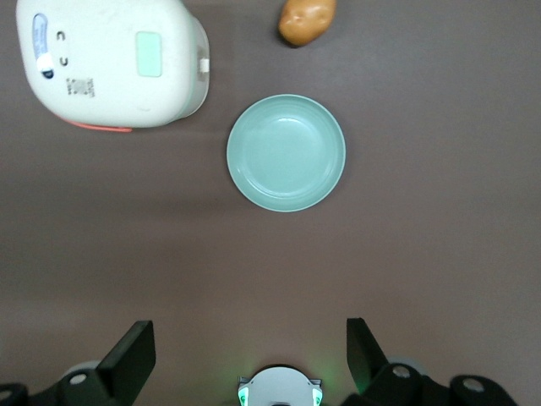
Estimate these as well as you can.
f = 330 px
### Turning the photo upside down by spinning it 180 degrees, on which side would the rice cooker appear, right or left?
Right.

### With the gripper at the image centre, which of its sides is less likely to bump the button located at (x=150, y=55), left or right?
Right.

